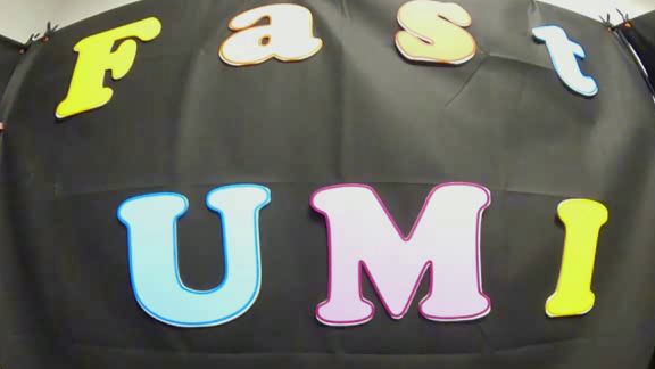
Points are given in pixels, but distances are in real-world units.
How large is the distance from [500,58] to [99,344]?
1.253 metres

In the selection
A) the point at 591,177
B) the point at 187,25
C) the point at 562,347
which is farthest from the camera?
the point at 187,25

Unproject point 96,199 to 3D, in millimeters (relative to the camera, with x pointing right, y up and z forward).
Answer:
(-532, 0, 728)

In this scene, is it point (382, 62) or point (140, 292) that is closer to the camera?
point (140, 292)

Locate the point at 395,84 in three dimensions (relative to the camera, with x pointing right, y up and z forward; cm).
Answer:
(14.3, 26.5, 79.2)

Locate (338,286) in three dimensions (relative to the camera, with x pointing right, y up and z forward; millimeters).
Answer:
(20, -224, 682)

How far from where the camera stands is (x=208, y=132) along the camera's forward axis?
76.3 centimetres

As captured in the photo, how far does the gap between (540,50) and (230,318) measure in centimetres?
110.7

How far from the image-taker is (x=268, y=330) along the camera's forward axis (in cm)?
66.1

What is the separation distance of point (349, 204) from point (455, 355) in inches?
16.67

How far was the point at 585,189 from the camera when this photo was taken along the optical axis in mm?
742

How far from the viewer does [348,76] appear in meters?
0.796

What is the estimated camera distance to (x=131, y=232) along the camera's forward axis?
0.709m

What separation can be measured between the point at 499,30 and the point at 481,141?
0.434 m

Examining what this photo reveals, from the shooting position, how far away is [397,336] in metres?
0.658

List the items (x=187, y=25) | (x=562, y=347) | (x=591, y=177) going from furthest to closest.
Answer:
(x=187, y=25)
(x=591, y=177)
(x=562, y=347)

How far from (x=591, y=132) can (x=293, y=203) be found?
2.589 ft

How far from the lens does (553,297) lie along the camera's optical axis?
67.6 centimetres

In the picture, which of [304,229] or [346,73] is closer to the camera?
[304,229]

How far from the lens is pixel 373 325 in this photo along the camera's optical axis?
0.664 meters

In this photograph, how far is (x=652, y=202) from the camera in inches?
29.26

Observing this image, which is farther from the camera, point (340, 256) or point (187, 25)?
point (187, 25)

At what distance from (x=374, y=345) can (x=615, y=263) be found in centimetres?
66.4
